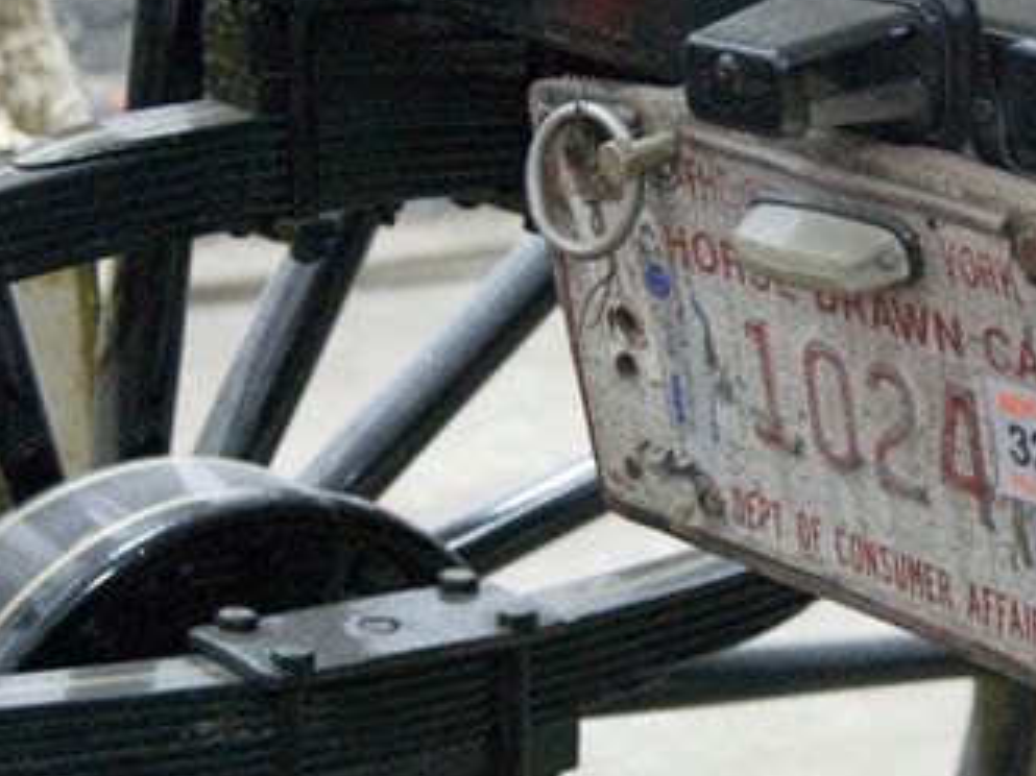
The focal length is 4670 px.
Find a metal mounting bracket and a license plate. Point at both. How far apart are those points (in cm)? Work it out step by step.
Metal mounting bracket: pixel (843, 54), depth ≈ 138.8 cm
License plate: pixel (934, 420), depth ≈ 143.3 cm
Difference in the image plane ≈ 11.3 cm
Depth difference = 143.3 - 138.8 = 4.5 cm
Straight-line distance = √(difference in the image plane² + depth difference²) = √(11.3² + 4.5²) = 12.2 cm
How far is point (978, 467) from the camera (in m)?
1.42
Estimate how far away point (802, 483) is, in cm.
150.0
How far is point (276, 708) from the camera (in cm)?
157.6
